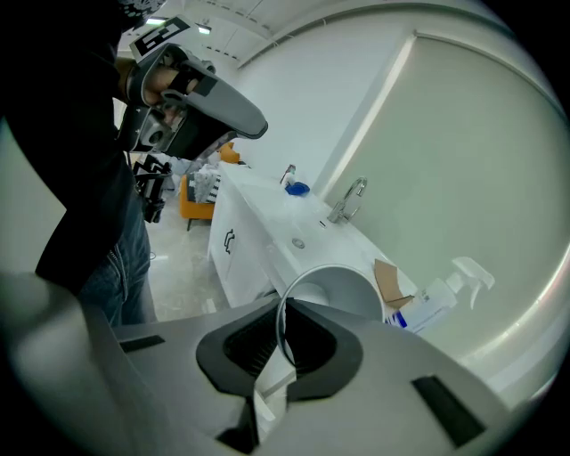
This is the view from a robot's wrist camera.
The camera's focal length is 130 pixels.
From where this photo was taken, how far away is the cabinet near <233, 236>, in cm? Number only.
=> 57
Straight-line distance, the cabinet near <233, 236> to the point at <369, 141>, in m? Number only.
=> 0.98
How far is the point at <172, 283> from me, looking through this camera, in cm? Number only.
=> 72
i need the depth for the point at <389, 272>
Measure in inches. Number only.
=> 18
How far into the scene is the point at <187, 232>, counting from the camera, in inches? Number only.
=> 44
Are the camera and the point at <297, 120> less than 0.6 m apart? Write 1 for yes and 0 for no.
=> 0
